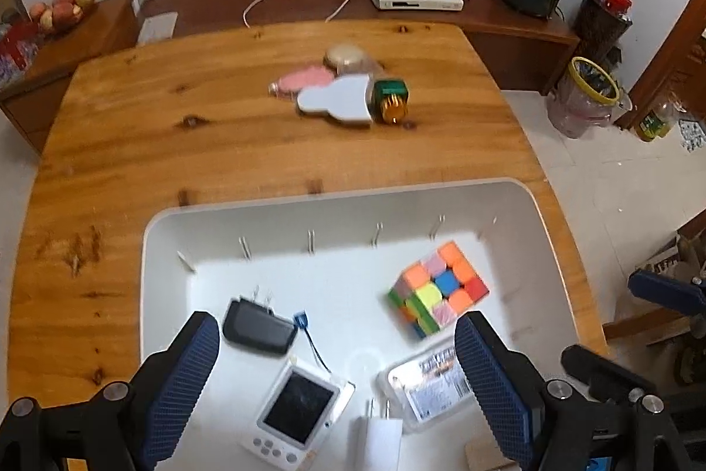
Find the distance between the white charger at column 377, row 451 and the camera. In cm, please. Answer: The depth is 21.0 cm.
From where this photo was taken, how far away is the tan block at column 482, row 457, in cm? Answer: Somewhere near 21.6 cm.
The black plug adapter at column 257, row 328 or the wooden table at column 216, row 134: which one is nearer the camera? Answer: The black plug adapter is nearer.
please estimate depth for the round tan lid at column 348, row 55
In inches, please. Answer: 16.9 in.
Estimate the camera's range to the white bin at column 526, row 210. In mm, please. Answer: About 271 mm from the camera.
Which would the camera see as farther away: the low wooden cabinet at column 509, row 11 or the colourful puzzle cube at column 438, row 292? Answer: the low wooden cabinet
